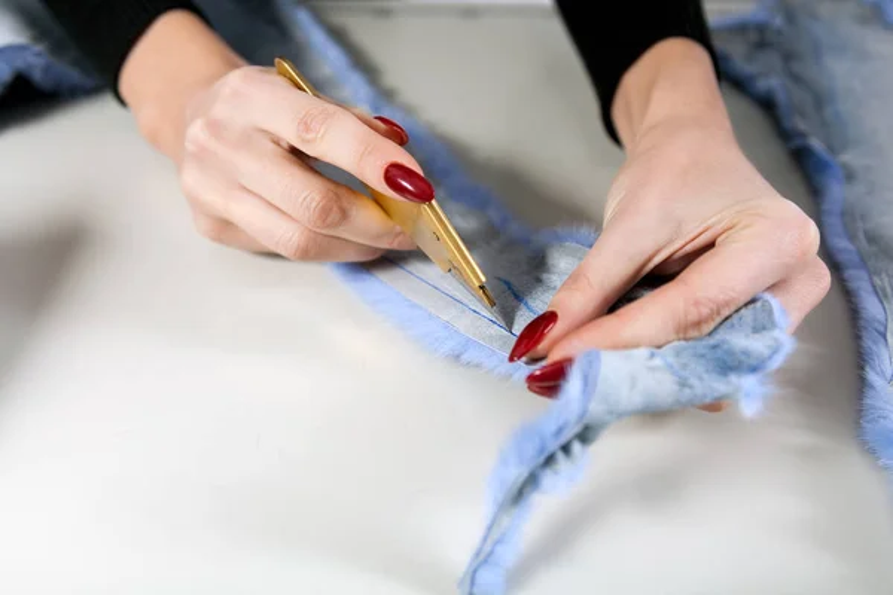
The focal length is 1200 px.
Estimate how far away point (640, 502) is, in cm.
38.3
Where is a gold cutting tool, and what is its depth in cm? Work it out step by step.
Pixel: (421, 222)
Edges: (276, 58), (502, 323)
Apparent span = √((502 − 276)² + (323 − 58)²) = 348 px
Actual span ≈ 11.5 cm
Distance = focal length × actual span / apparent span = 1200 × 11.5 / 348 = 39.7 cm
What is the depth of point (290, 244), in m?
0.429
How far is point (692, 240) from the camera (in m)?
0.396
